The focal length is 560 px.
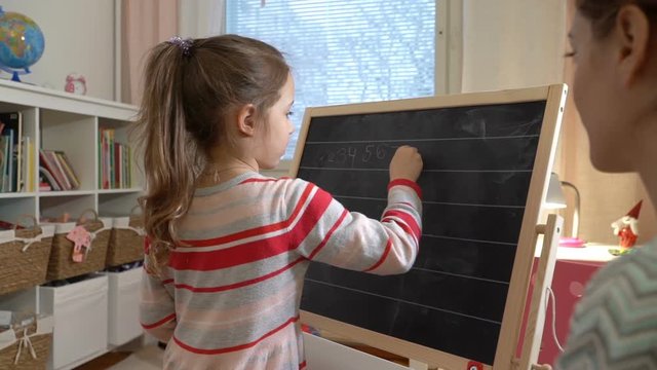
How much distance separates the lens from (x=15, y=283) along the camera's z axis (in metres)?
2.25

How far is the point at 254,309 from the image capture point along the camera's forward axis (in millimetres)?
1031

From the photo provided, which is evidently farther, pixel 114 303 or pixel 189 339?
pixel 114 303

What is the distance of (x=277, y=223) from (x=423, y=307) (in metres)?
0.41

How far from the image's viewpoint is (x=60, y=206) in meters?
3.02

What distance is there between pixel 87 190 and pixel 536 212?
2459mm

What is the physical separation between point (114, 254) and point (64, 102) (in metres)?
0.78

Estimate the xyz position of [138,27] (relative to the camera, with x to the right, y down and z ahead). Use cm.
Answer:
(-115, -95, 336)

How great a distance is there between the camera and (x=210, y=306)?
1.05 meters

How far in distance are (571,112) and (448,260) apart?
1684mm

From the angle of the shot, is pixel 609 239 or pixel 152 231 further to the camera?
pixel 609 239

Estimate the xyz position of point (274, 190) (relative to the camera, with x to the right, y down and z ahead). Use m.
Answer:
(-0.10, 0.01, 1.04)

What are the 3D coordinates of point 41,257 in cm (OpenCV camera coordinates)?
(-122, 31, 237)

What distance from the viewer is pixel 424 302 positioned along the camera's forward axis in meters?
1.23

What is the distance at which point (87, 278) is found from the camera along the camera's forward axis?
2764 millimetres

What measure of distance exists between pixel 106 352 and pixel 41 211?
0.87m

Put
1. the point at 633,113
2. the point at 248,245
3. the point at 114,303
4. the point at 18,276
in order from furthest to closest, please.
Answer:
the point at 114,303 > the point at 18,276 > the point at 248,245 > the point at 633,113

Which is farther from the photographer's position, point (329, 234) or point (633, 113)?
point (329, 234)

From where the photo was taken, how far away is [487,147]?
1.20 m

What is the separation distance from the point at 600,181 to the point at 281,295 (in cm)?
193

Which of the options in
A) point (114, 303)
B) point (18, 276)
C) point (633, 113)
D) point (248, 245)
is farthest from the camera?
point (114, 303)

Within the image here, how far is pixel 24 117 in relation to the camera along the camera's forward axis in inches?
99.0

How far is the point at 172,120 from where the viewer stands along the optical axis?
107 cm
